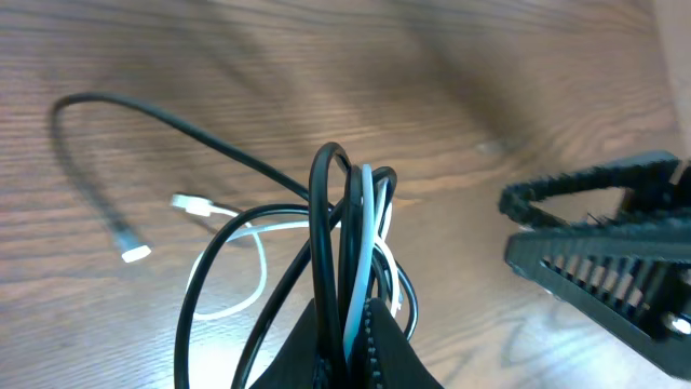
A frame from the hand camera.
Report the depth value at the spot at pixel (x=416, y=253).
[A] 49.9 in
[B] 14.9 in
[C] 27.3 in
B
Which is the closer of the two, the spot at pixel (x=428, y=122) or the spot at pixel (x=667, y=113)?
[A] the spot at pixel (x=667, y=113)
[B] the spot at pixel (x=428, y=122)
B
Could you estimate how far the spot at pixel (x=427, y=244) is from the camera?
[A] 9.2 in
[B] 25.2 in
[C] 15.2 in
C
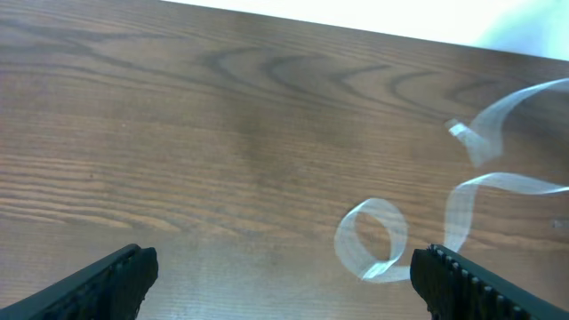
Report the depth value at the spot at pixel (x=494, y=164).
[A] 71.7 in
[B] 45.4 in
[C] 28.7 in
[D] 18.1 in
D
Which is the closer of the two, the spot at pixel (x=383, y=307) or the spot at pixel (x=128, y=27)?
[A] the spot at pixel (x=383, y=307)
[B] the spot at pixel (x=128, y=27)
A
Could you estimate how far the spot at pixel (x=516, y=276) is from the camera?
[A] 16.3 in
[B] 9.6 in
A
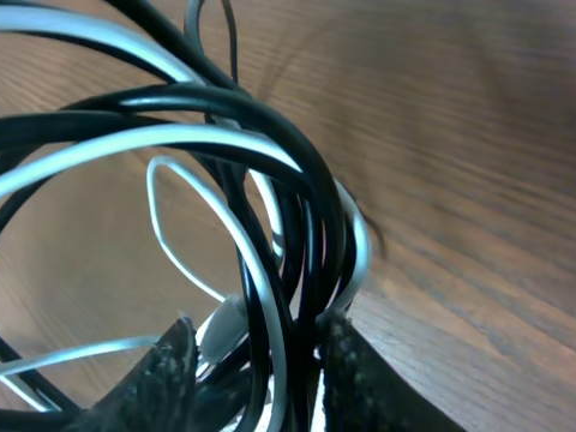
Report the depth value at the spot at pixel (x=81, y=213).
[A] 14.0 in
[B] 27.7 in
A
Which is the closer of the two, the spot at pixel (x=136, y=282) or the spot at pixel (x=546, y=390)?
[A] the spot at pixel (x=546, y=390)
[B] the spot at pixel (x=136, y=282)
A
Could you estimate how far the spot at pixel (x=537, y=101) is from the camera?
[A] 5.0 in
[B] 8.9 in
B
